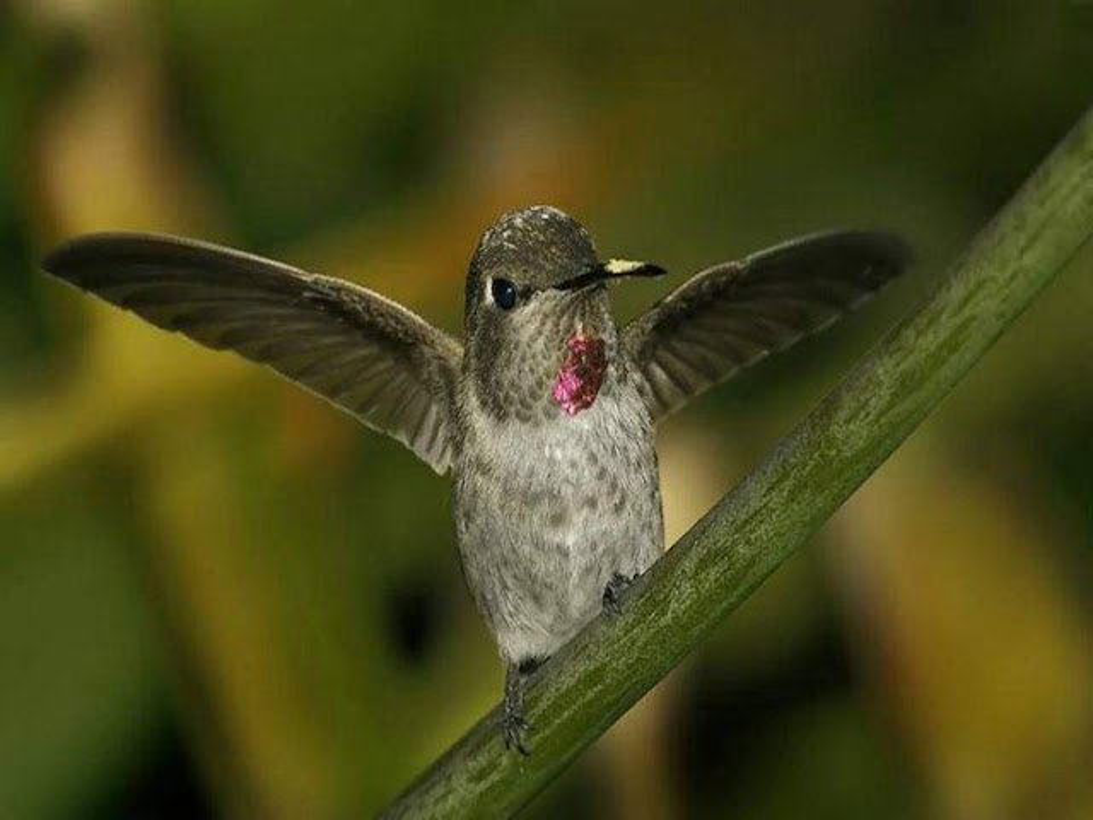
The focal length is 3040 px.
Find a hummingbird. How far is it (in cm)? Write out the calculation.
Location: (508, 383)
Endpoints: (50, 267), (897, 274)
Span in pixels = sqrt((897 - 50)**2 + (274 - 267)**2) = 847 px
Actual span ~ 10.8 cm
Depth = focal length * actual span / span in pixels = 3040 * 10.8 / 847 = 38.8 cm
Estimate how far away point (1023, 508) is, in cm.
44.5
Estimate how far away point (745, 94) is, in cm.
47.2
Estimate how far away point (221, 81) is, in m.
0.477
